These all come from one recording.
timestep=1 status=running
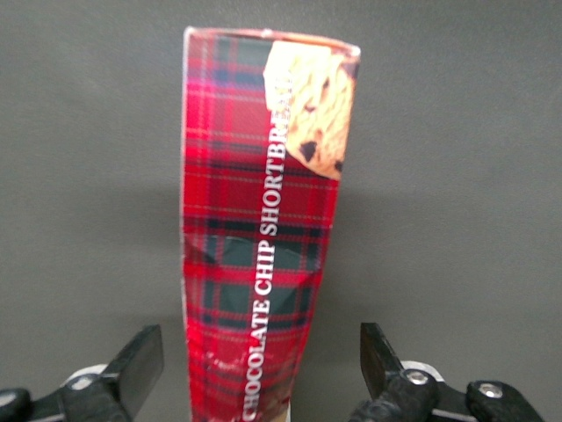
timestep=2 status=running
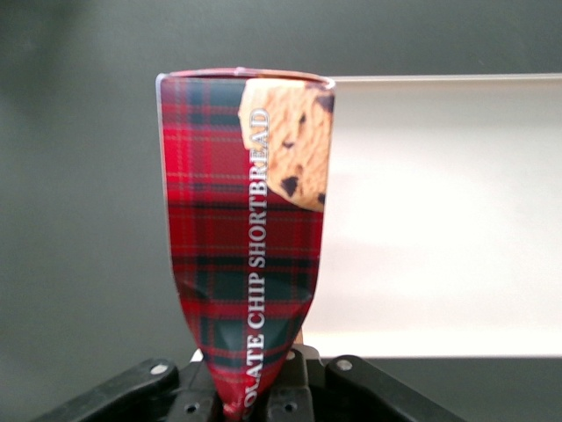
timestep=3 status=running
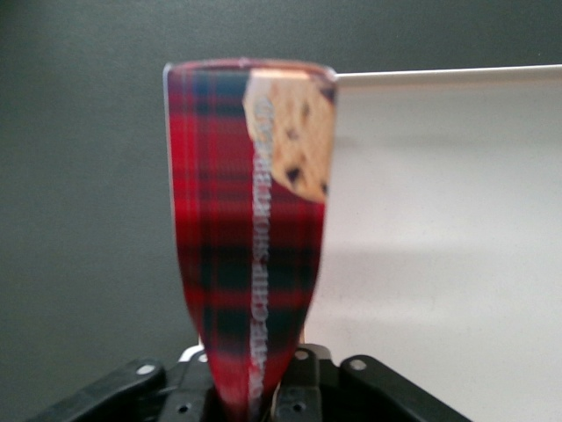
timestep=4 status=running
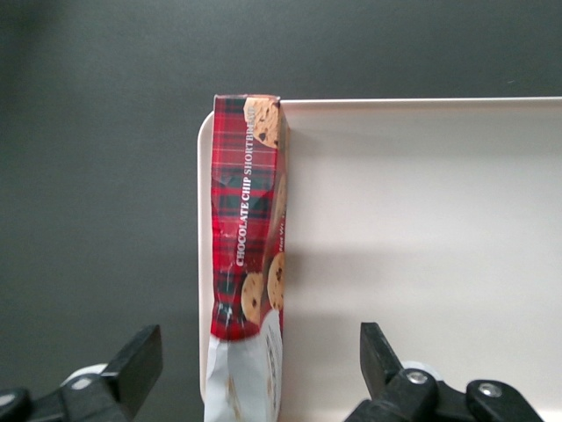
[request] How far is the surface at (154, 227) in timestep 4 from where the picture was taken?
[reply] Estimated at 28.9 cm.
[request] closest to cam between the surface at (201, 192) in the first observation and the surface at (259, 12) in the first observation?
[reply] The surface at (201, 192) in the first observation is in front.
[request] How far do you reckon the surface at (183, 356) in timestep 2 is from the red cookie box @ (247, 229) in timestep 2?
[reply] Just about 29.5 cm.
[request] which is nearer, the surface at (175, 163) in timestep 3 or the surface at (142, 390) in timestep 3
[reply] The surface at (175, 163) in timestep 3 is nearer.
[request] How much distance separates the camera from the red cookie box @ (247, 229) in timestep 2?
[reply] I'd estimate 9.1 cm.
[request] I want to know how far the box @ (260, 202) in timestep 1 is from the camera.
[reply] 9.3 cm from the camera.
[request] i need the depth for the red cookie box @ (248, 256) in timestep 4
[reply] Around 19.8 cm.
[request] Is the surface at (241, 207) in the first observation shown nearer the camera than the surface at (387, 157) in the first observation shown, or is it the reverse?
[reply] I'd say the surface at (241, 207) in the first observation shown.
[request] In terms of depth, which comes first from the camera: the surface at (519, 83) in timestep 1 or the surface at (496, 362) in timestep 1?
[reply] The surface at (519, 83) in timestep 1 is in front.
